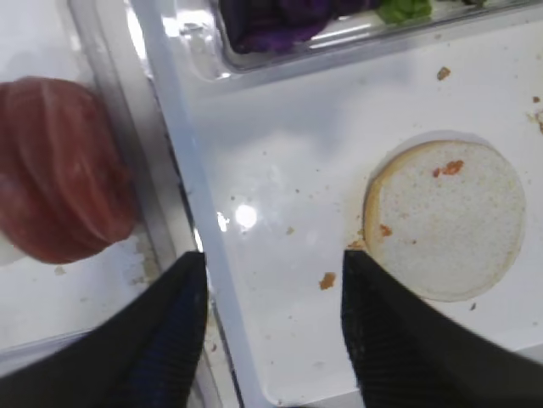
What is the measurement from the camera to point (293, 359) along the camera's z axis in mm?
253

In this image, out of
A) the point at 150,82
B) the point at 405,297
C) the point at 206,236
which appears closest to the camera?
the point at 405,297

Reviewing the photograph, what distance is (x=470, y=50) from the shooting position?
0.709ft

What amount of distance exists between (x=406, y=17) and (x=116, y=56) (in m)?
0.14

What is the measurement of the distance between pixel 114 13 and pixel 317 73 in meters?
0.10

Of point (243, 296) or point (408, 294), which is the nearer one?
point (408, 294)

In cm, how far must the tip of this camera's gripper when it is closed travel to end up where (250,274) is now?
11.9

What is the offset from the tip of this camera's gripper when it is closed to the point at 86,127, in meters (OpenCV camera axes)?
(-0.069, -0.049, 0.031)

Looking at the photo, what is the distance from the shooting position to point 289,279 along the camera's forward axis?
0.24m

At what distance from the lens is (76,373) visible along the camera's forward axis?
0.06 metres

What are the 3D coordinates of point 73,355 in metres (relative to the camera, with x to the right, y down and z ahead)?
(-0.032, 0.027, 0.068)

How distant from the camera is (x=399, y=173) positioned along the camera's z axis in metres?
0.23

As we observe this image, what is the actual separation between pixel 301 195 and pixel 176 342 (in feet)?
0.48

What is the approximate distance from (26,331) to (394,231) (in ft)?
0.70

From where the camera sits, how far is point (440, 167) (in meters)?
0.23

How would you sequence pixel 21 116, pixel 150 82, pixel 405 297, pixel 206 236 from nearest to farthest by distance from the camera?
1. pixel 405 297
2. pixel 21 116
3. pixel 150 82
4. pixel 206 236

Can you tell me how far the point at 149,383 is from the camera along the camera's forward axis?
0.07m

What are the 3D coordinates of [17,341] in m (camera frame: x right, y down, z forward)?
(-0.144, 0.088, 0.236)

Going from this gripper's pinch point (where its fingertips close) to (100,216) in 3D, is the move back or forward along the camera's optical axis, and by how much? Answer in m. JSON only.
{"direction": "forward", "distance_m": 0.025}

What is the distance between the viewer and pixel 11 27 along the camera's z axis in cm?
19.5

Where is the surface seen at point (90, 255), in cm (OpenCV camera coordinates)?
(-8.1, 3.1, 18.5)

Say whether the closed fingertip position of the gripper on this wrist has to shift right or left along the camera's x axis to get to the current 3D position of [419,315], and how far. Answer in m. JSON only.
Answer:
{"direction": "right", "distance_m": 0.028}

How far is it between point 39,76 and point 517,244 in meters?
0.28

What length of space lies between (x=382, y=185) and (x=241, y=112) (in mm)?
87

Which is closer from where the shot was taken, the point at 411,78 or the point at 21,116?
the point at 21,116

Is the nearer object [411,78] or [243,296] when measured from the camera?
[411,78]

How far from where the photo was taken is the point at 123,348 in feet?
0.23
